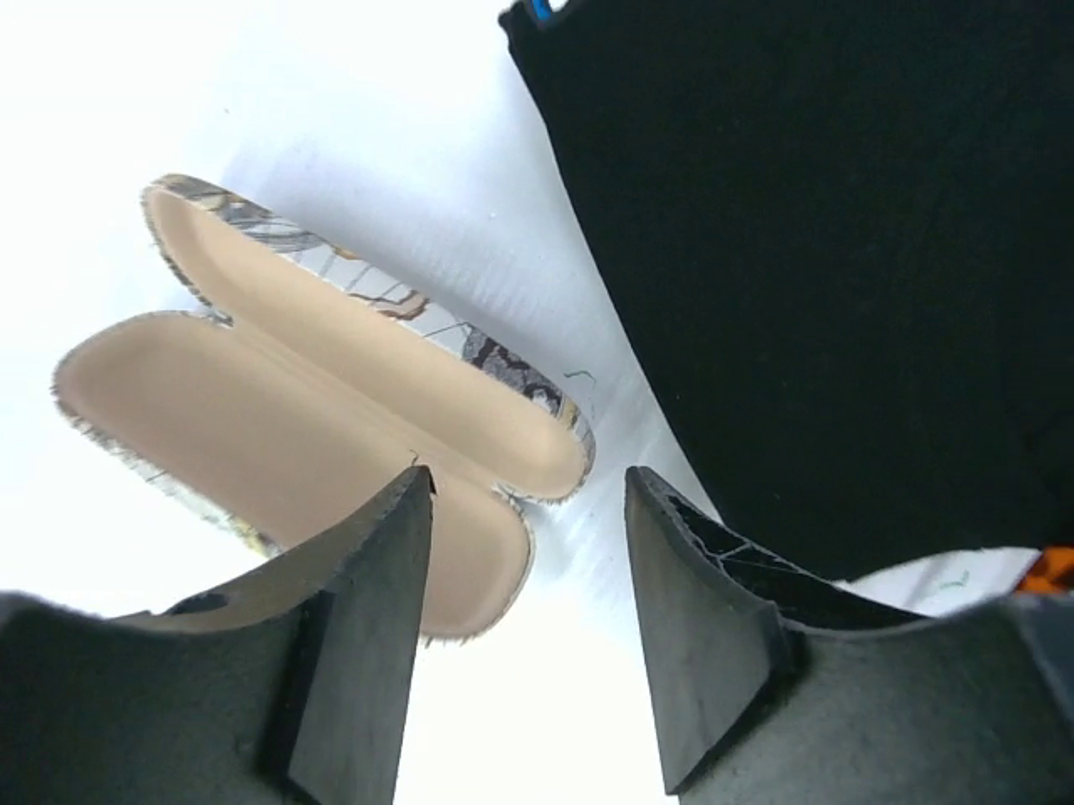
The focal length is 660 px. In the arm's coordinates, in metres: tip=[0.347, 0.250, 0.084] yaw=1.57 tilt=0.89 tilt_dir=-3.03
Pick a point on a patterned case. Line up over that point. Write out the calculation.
Patterned case: pixel (304, 421)
Going straight down, the gripper lands at: (550, 460)
Error right in the picture ~ -0.076 m
Error up in the picture ~ 0.011 m
Picture right, in the arm's axes = (cos(yaw), sin(yaw)) = (cos(1.57), sin(1.57)) = (0.001, 1.000)
Picture up, in the arm's axes = (-sin(yaw), cos(yaw)) = (-1.000, 0.001)
Move = error right * picture right + error up * picture up = -0.076 * (0.001, 1.000) + 0.011 * (-1.000, 0.001) = (-0.011, -0.076) m
New position = tip + move = (0.347, 0.250) + (-0.011, -0.076) = (0.336, 0.174) m
Distance to move = sqrt((-0.011)**2 + (-0.076)**2) = 0.077 m
Lined up before moving (within 0.02 m)? 0.077 >= 0.02, so no
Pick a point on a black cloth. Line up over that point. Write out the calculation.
Black cloth: pixel (806, 252)
Going straight down, the gripper lands at: (550, 460)
Error right in the picture ~ 0.075 m
Error up in the picture ~ 0.062 m
Picture right, in the arm's axes = (cos(yaw), sin(yaw)) = (cos(1.57), sin(1.57)) = (0.001, 1.000)
Picture up, in the arm's axes = (-sin(yaw), cos(yaw)) = (-1.000, 0.001)
Move = error right * picture right + error up * picture up = 0.075 * (0.001, 1.000) + 0.062 * (-1.000, 0.001) = (-0.062, 0.075) m
New position = tip + move = (0.347, 0.250) + (-0.062, 0.075) = (0.285, 0.325) m
Distance to move = sqrt((-0.062)**2 + 0.075**2) = 0.097 m
Lined up before moving (within 0.02 m)? 0.097 >= 0.02, so no
